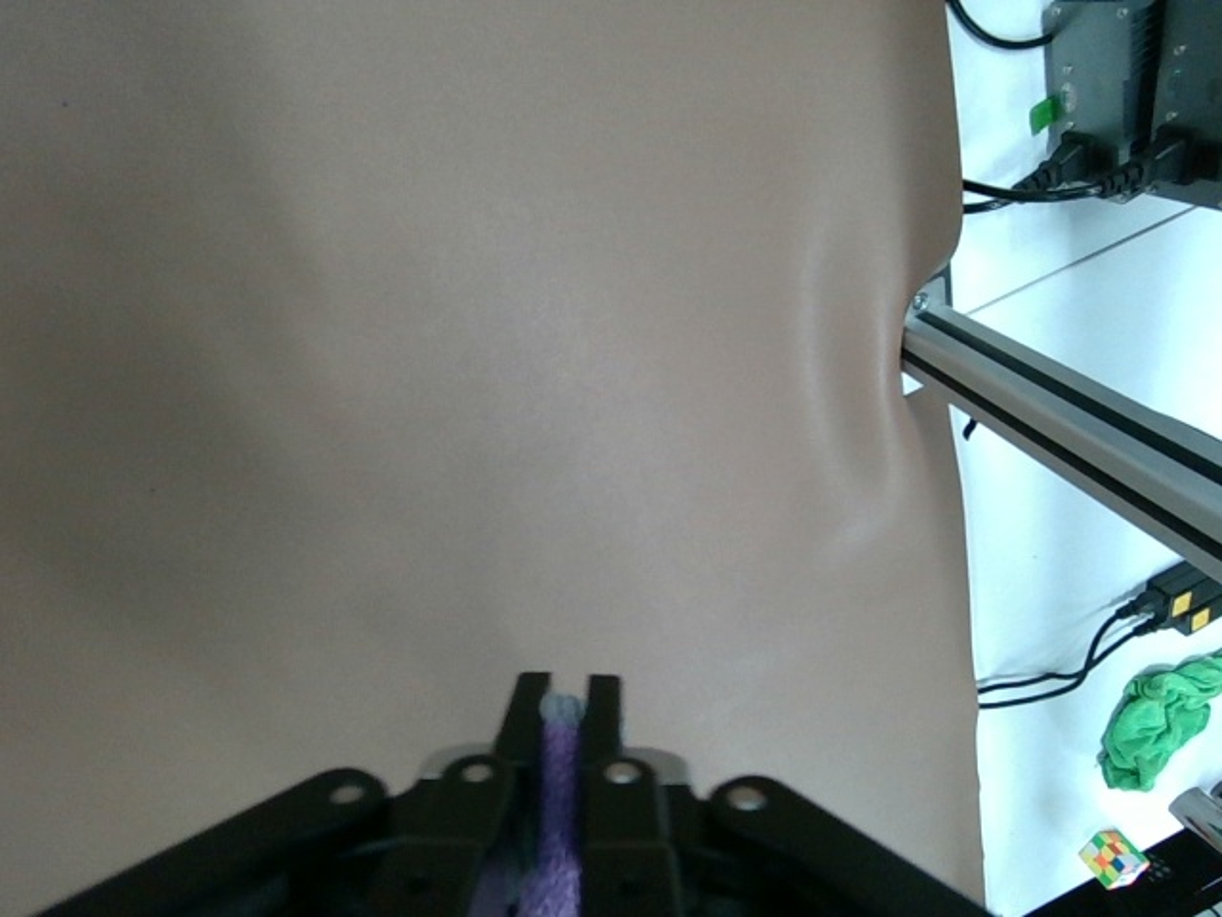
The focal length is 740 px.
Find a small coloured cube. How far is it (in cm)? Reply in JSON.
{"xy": [1114, 860], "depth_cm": 91.8}
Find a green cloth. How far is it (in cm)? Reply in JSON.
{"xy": [1158, 726], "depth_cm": 80.6}
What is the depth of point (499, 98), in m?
0.363
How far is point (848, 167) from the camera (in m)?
0.435
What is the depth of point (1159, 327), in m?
0.591
